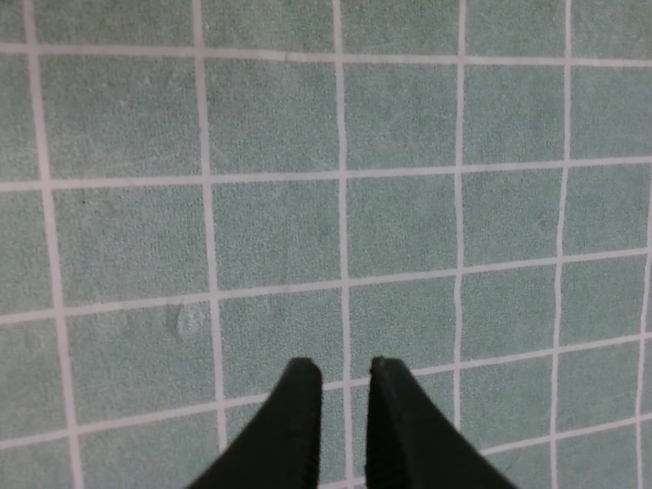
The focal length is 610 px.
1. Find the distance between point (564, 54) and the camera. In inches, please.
about 9.4 inches
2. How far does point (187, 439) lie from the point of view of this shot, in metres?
about 0.211 metres
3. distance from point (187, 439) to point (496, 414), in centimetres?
about 12.5 centimetres
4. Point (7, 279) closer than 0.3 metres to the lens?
yes
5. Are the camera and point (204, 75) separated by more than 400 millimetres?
no
